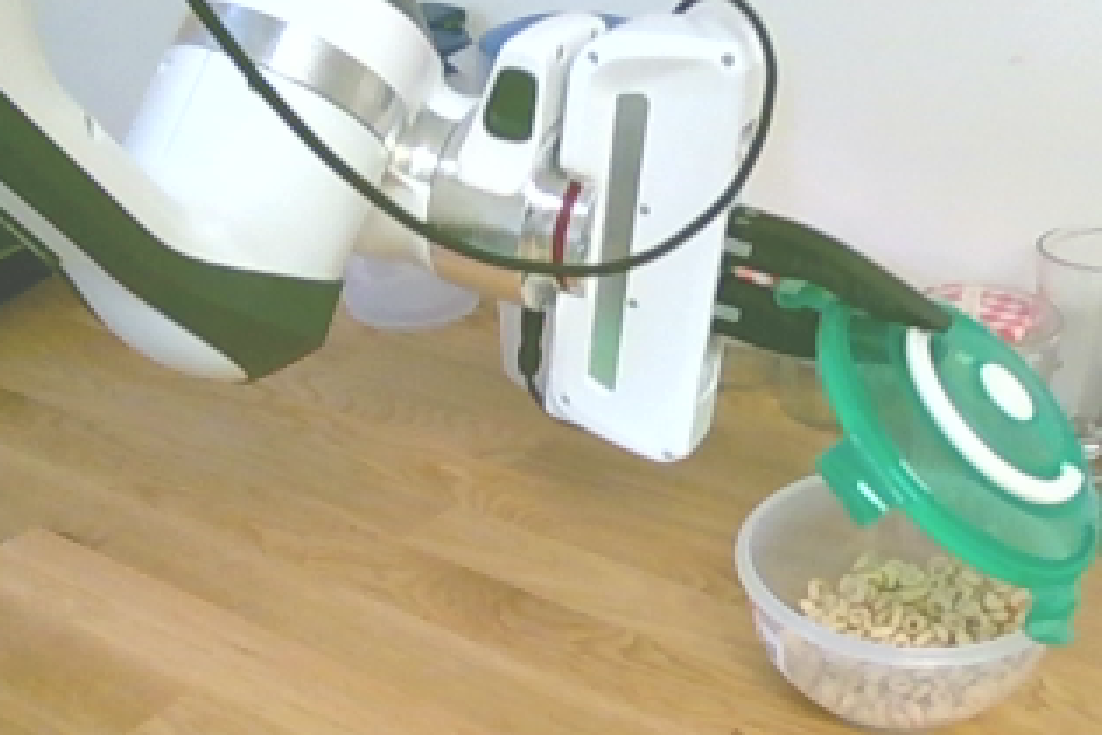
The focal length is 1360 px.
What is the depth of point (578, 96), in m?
0.563
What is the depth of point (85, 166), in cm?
44.0
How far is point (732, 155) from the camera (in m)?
0.587
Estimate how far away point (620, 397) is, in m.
0.638
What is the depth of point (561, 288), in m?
0.614
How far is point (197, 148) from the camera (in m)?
0.510
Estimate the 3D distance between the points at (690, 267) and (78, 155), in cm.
25.0
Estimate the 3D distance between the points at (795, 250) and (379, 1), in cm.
19.5
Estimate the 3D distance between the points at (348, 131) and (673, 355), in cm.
17.1
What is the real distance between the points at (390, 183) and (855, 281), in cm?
20.8
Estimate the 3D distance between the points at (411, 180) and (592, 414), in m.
0.138
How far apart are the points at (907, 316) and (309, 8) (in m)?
0.266
